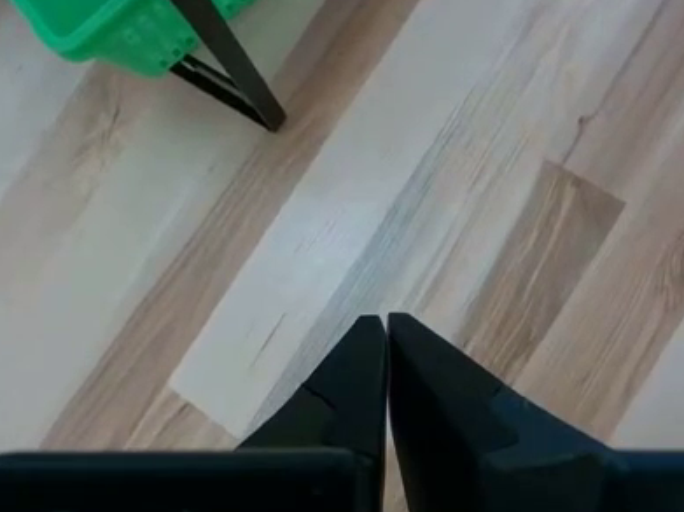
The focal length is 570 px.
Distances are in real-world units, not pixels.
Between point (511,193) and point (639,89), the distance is 3.0 inches.
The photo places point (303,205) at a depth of 10.7 inches.
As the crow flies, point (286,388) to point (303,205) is 3.4 inches.
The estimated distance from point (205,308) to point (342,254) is 2.8 inches.
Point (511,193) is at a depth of 10.2 inches.
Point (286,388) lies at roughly 10.3 inches from the camera.
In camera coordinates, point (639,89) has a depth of 10.2 inches.
